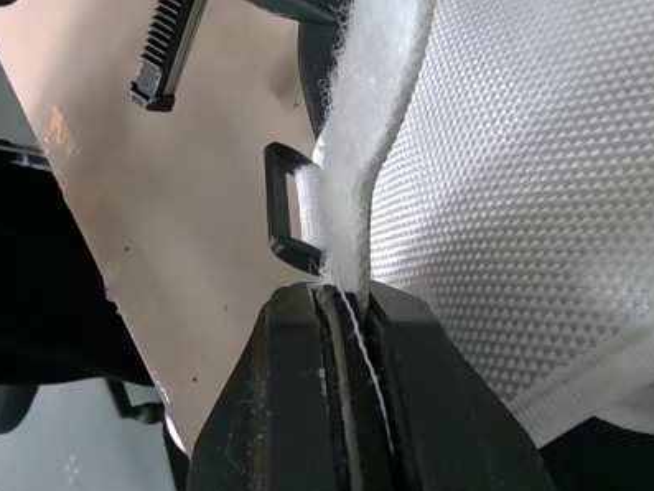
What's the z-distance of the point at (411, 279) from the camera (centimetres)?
11.8
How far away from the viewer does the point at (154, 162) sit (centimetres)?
27.7
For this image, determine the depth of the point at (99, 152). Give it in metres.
0.309
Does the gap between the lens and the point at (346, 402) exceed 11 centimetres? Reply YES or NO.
NO.
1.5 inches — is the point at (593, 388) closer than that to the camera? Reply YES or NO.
NO.
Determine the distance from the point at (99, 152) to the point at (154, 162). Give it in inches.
1.9
